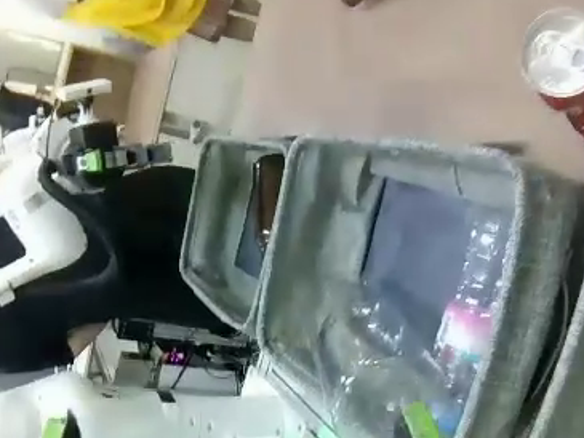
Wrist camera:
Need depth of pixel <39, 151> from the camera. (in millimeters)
769 mm.
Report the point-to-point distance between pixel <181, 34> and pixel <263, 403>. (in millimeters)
1954 mm.
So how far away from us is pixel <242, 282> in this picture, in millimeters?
834 mm.
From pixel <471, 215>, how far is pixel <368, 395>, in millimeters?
179 mm.
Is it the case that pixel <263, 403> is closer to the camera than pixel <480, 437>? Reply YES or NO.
NO.
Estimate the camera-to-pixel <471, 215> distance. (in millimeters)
471 mm.
